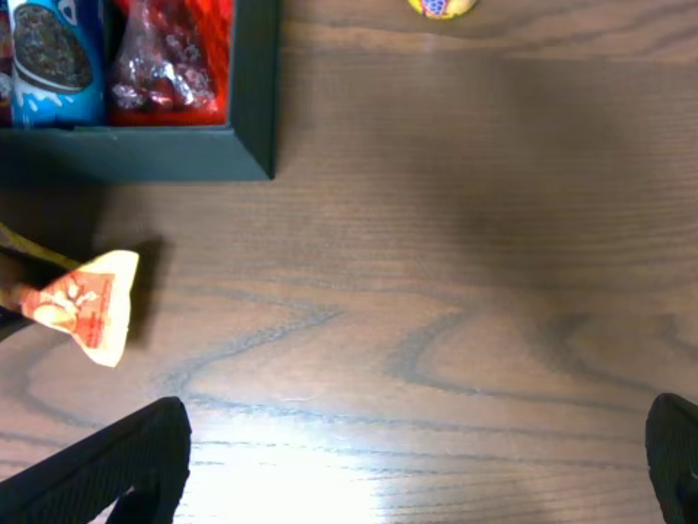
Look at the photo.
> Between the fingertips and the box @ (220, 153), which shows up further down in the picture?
The fingertips are further down in the picture.
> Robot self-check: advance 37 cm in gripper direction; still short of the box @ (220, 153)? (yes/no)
no
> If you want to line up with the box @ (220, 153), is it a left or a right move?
My answer: left.
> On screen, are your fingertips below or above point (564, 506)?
The fingertips appear above point (564, 506) in the camera image.
